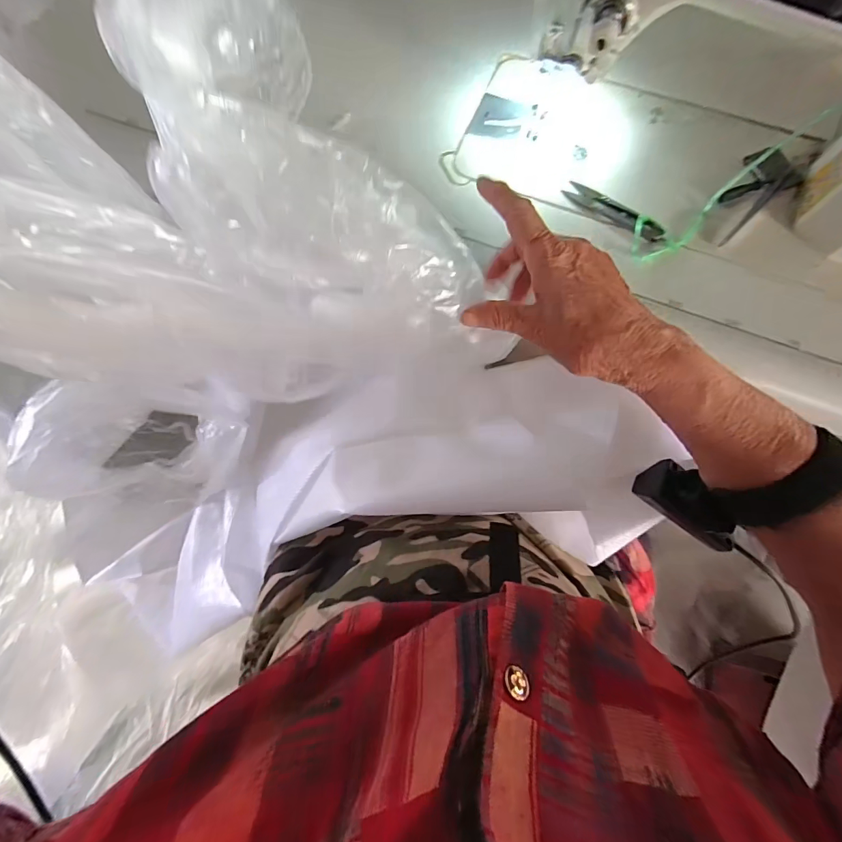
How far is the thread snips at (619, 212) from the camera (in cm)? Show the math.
Endpoints: (564, 189), (666, 239)
Physical size ≈ 10.3 cm
Size in pixels = √((666 - 564)² + (239 - 189)²) = 114 px
Focal length ≈ 400 px
Distance from the camera = focal length × physical size / size in pixels = 400 × 10.3 / 114 = 36.1 cm
